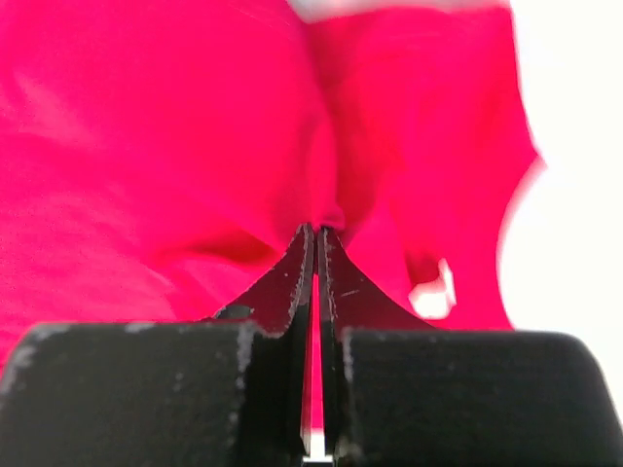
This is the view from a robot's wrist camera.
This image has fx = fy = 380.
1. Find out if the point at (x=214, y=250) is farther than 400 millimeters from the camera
No.
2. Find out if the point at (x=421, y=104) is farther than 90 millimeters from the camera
Yes.
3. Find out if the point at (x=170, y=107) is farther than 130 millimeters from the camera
Yes.
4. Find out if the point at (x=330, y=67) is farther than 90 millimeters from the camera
Yes.
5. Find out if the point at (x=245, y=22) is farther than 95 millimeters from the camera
Yes.
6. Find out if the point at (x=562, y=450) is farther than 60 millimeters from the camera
No.
